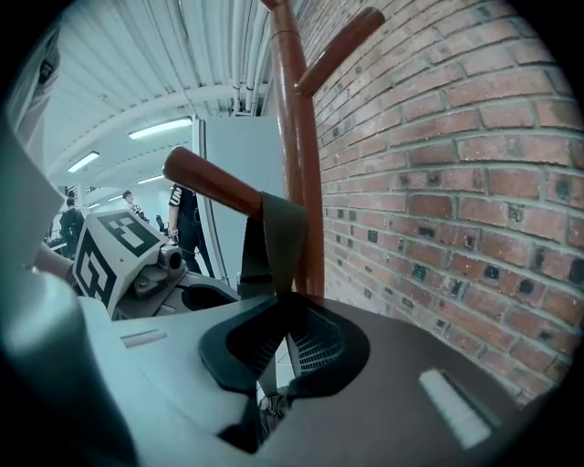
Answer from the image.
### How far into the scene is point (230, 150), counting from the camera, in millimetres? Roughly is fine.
Looks like 561 mm.

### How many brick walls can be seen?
There is one brick wall.

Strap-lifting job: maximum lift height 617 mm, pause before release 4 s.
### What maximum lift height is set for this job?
The maximum lift height is 617 mm.

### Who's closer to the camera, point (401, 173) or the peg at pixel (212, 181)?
That would be the peg at pixel (212, 181).

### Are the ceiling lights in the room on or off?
The ceiling lights are on.

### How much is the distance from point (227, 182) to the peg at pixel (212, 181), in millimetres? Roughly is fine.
Approximately 11 mm.

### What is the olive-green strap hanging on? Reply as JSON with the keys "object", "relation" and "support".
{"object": "olive-green strap", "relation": "on", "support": "reddish-brown peg"}

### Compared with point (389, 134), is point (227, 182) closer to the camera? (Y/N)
Y.

